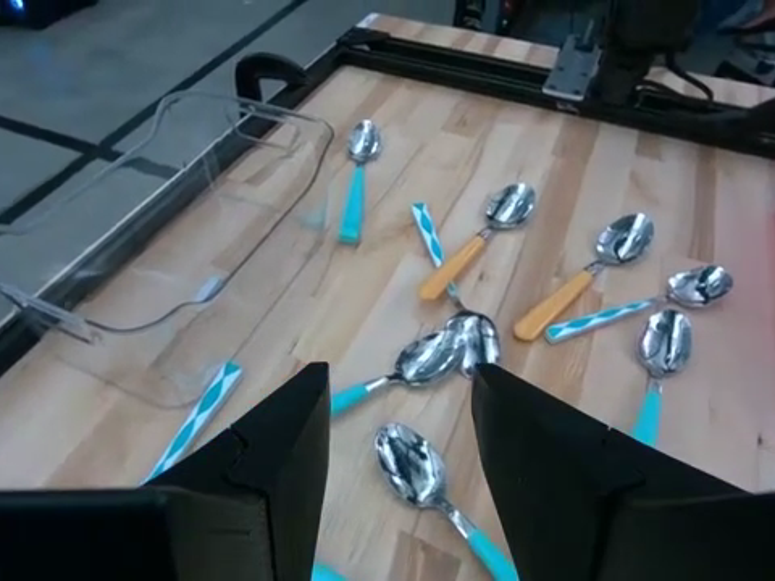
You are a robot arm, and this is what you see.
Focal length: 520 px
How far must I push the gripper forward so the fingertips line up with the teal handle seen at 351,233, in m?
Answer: 0.38 m
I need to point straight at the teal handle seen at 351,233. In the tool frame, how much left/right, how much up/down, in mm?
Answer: Left 14 mm; down 57 mm
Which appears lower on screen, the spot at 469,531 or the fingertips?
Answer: The spot at 469,531
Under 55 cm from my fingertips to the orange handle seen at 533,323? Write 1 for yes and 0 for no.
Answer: 1
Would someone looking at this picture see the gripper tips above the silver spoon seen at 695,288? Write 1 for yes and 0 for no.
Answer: 0
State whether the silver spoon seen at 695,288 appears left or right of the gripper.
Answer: Right
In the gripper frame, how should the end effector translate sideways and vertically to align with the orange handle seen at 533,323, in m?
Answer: Right 0.13 m; down 0.11 m
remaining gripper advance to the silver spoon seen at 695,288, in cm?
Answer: 32 cm
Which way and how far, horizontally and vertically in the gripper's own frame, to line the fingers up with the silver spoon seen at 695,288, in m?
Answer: Right 0.28 m; down 0.09 m
